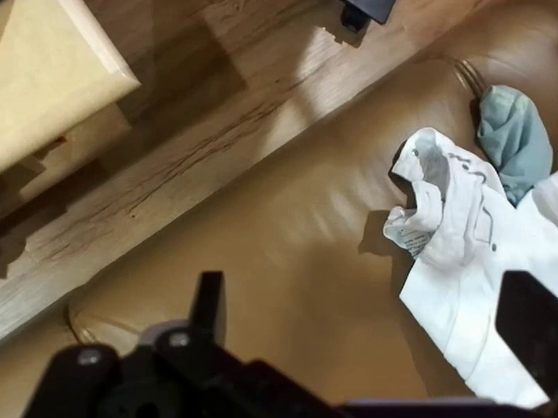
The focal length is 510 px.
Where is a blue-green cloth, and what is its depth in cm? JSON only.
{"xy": [513, 138], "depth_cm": 65.2}
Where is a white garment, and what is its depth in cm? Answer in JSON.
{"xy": [474, 238], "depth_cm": 58.3}
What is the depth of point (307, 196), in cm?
60.4
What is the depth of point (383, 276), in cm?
61.5
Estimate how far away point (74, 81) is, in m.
0.53
